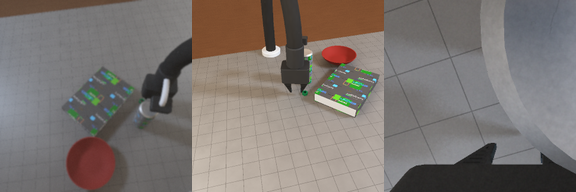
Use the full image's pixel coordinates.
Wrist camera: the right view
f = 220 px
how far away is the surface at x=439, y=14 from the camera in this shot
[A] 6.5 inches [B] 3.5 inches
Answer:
[A]
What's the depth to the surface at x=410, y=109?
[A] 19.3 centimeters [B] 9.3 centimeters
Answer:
[A]
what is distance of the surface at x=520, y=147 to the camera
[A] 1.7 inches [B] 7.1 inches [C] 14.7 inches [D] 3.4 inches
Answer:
[B]
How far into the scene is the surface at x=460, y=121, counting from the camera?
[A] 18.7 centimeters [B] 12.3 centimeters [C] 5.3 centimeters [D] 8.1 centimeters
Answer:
[A]
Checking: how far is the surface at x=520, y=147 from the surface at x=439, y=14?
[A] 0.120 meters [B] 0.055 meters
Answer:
[A]
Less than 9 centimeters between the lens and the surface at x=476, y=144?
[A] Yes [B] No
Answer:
[B]
